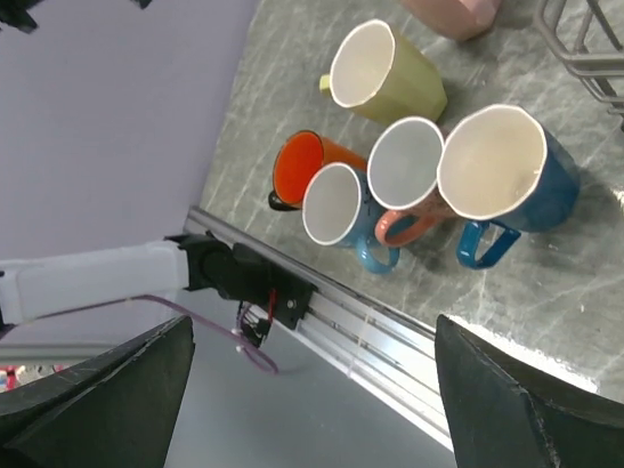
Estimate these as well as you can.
Does moving the mug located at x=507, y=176 leftward, as the camera sees it, eat into the gap between it and the yellow-green cup located at x=370, y=69? Yes
Turning the image 90 degrees clockwise, in which half would the mug land, bottom or top? Bottom
Would a depth camera at this viewpoint give the mug a greater depth reading than the orange cup located at x=307, y=151? No
Considering only the orange cup located at x=307, y=151 and the mug, is the orange cup located at x=307, y=151 in the background or the foreground? The background
